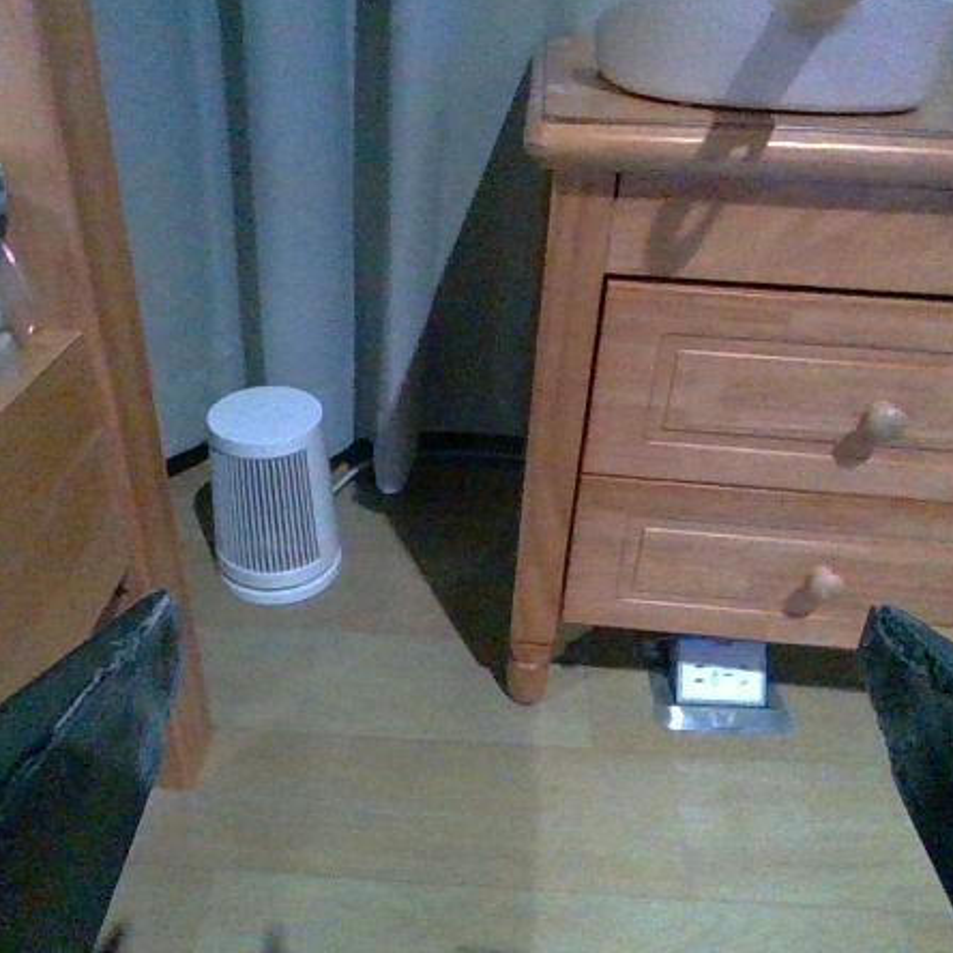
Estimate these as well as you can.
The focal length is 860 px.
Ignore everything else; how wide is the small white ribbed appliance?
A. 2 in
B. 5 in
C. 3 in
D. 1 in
B
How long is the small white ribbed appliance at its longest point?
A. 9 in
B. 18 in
A
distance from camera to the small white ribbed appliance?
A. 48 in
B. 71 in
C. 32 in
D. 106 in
C
